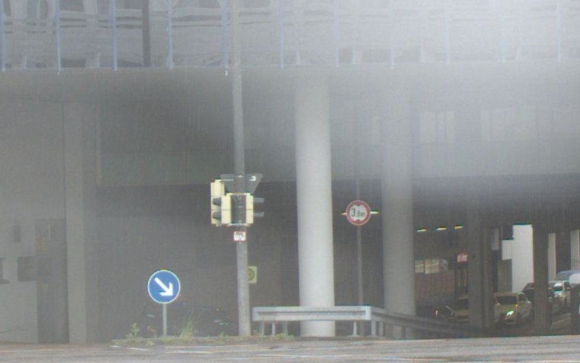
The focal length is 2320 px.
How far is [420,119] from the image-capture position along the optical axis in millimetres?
60365

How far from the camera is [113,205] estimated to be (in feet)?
208

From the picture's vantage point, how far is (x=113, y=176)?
63401 mm

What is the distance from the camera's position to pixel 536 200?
70.9 meters

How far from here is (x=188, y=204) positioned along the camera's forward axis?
71856mm

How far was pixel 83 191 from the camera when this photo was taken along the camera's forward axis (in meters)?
62.8

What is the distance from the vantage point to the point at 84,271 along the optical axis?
206ft
